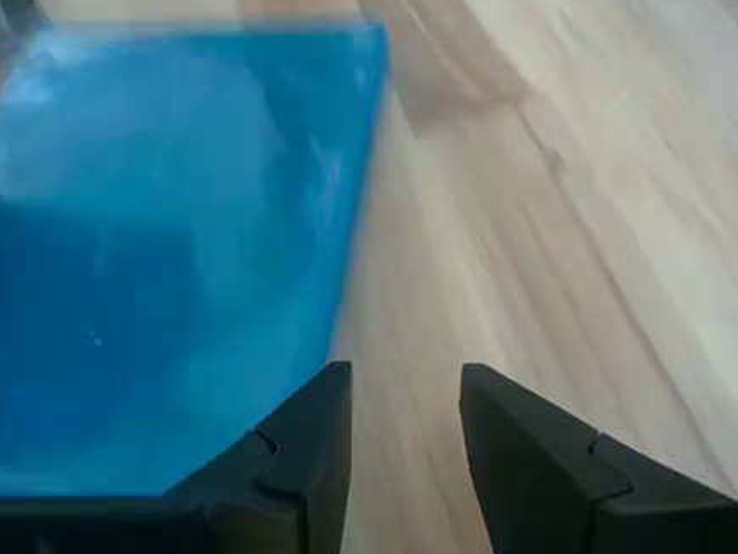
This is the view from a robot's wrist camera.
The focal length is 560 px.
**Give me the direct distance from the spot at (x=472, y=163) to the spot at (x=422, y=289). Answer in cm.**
roughly 4.4 cm

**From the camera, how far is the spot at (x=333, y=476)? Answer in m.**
roughly 0.079 m

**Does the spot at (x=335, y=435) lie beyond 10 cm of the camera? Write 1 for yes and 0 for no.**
0

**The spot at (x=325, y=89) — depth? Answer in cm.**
roughly 18.3 cm

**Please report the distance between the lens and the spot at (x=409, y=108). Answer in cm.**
roughly 17.8 cm

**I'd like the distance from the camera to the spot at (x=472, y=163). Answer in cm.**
roughly 16.5 cm

